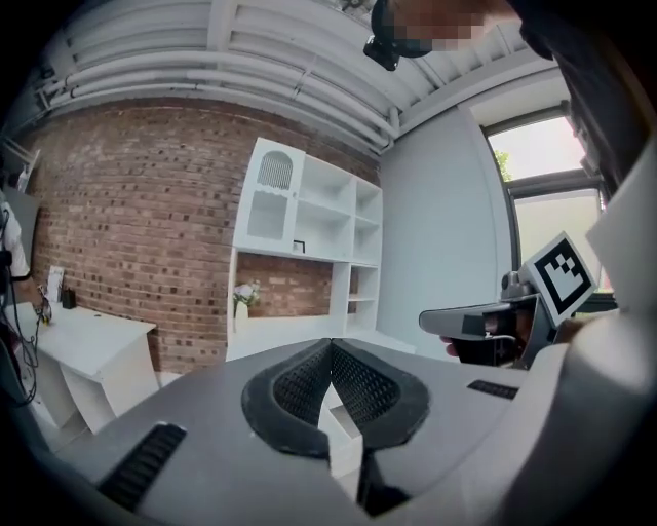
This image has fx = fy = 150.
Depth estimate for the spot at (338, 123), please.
About 112.0 centimetres.
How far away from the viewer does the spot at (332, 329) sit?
106.1 centimetres from the camera.
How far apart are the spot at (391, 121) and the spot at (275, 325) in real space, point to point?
About 204.2 centimetres apart.
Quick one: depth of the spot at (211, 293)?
About 83.1 centimetres.
